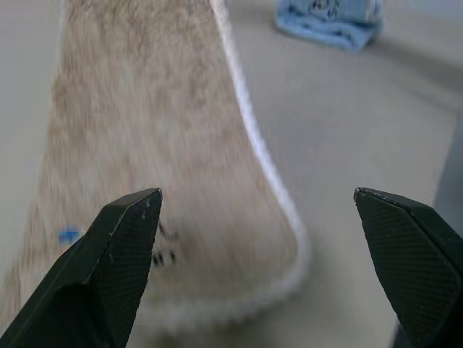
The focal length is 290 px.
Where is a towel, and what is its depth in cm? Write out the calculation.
Location: (346, 25)
Endpoints: (278, 26), (382, 26)
Size in pixels = 382 - 278 = 104 px
Actual size ≈ 14.9 cm
Distance from the camera = focal length · actual size / size in pixels = 290 · 14.9 / 104 = 41.5 cm
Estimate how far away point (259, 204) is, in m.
0.171
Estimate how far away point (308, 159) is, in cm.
21.0
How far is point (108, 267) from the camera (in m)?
0.063
